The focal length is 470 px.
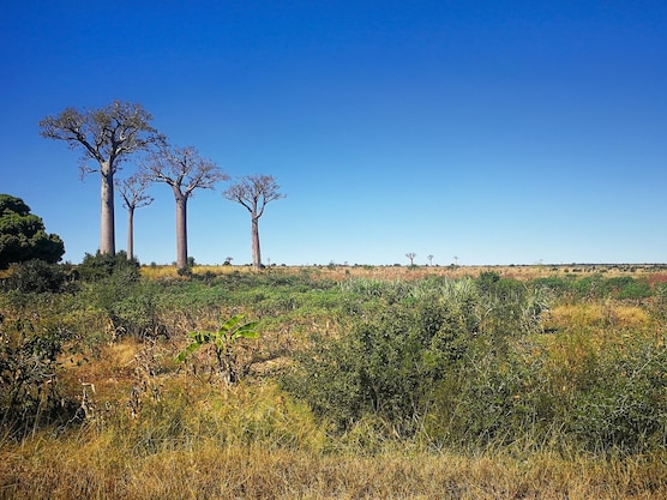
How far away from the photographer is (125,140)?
26.8 m

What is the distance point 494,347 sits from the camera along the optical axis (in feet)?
17.2

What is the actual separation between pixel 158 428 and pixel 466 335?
332 cm

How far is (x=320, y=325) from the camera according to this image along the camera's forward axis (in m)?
10.3

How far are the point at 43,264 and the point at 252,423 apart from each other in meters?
17.9

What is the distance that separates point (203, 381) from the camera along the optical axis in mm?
5884

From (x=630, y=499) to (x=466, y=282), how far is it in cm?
1296

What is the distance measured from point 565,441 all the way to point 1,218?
26204mm

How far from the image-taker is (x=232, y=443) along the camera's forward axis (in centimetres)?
429

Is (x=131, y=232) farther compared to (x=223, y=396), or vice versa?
(x=131, y=232)

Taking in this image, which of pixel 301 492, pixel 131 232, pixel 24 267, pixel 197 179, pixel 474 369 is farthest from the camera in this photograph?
pixel 131 232

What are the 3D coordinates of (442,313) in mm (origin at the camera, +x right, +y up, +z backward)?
(1277, -749, -5506)

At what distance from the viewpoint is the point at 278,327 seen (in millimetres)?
10714

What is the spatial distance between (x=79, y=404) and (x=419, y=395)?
3662 millimetres

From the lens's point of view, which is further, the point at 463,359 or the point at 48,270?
the point at 48,270

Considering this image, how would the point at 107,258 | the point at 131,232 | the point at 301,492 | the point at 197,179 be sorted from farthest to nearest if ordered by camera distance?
the point at 131,232 > the point at 197,179 > the point at 107,258 > the point at 301,492

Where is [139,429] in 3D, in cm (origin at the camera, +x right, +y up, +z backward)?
(-181, -169, -448)

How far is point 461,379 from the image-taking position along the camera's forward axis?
4.58 m

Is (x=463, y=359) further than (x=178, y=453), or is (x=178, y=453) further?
(x=463, y=359)

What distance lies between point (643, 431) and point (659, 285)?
57.3 ft

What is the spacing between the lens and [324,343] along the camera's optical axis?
19.5 feet

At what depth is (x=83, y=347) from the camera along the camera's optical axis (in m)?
8.59

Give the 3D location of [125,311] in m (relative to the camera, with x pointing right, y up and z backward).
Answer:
(-4.58, -1.35, -10.55)
